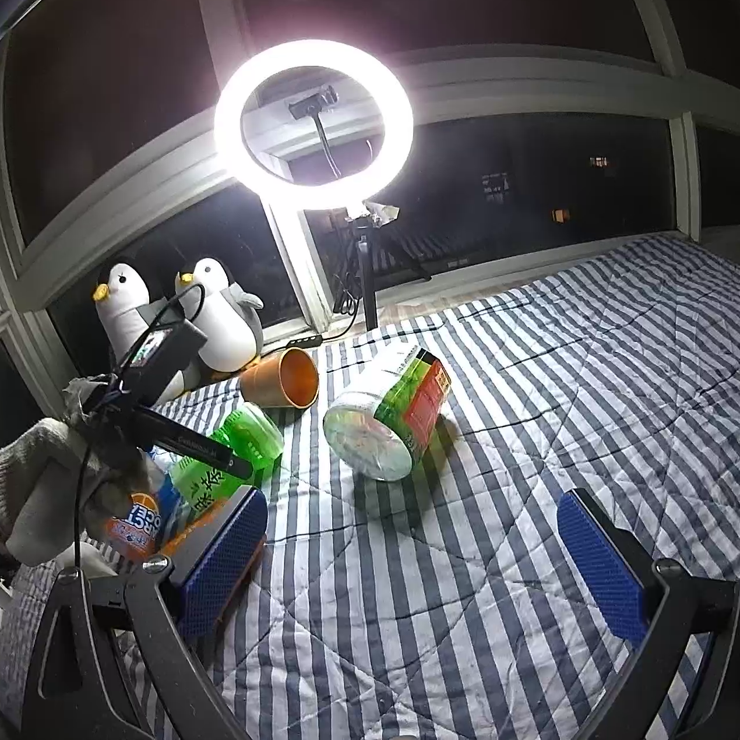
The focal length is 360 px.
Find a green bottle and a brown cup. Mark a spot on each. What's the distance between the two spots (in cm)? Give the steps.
Green bottle: at (245, 430), depth ≈ 32.4 cm
Brown cup: at (284, 378), depth ≈ 42.1 cm
Difference across the image ≈ 5.4 cm
Depth difference = 42.1 - 32.4 = 9.7 cm
Total distance = √(difference across the image² + depth difference²) = √(5.4² + 9.7²) = 11.1 cm
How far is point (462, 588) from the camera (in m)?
0.209
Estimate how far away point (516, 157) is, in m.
0.548
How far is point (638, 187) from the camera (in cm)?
59.6
